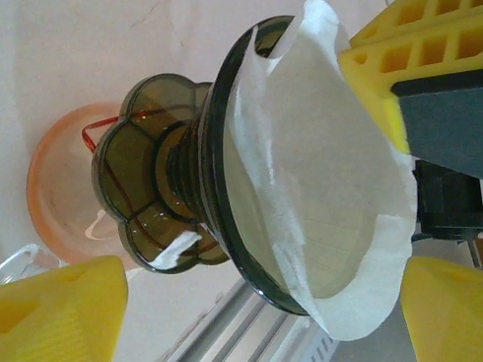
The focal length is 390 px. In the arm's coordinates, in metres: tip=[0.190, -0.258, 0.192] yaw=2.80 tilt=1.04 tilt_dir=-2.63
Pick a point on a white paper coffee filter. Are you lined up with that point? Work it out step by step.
White paper coffee filter: pixel (327, 191)
Spot straight below the gripper: (223, 272)
Offset right in the image ~ 0.036 m
Offset up in the image ~ 0.023 m
Image right, in the arm's axes = (cos(yaw), sin(yaw)) = (cos(2.80), sin(2.80)) = (-0.942, 0.335)
Image up, in the arm's axes = (-sin(yaw), cos(yaw)) = (-0.335, -0.942)
Move = offset right * image right + offset up * image up = 0.036 * (-0.942, 0.335) + 0.023 * (-0.335, -0.942) = (-0.042, -0.010) m
New position = tip + move = (0.190, -0.258) + (-0.042, -0.010) = (0.148, -0.268) m
Distance to move = sqrt((-0.042)**2 + (-0.010)**2) = 0.043 m
Lined up (within 0.02 m)? 0.043 >= 0.02, so no
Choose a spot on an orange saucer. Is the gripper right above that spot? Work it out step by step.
Orange saucer: pixel (56, 187)
Spot straight below the gripper: (223, 272)
Offset right in the image ~ 0.011 m (measured in the arm's xy plane; from this camera angle, the point appears left of the landing spot)
Offset up in the image ~ 0.037 m
Image right, in the arm's axes = (cos(yaw), sin(yaw)) = (cos(2.80), sin(2.80)) = (-0.942, 0.335)
Image up, in the arm's axes = (-sin(yaw), cos(yaw)) = (-0.335, -0.942)
Move = offset right * image right + offset up * image up = 0.011 * (-0.942, 0.335) + 0.037 * (-0.335, -0.942) = (-0.023, -0.031) m
New position = tip + move = (0.190, -0.258) + (-0.023, -0.031) = (0.167, -0.289) m
Distance to move = sqrt((-0.023)**2 + (-0.031)**2) = 0.039 m
Lined up (within 0.02 m)? 0.039 >= 0.02, so no
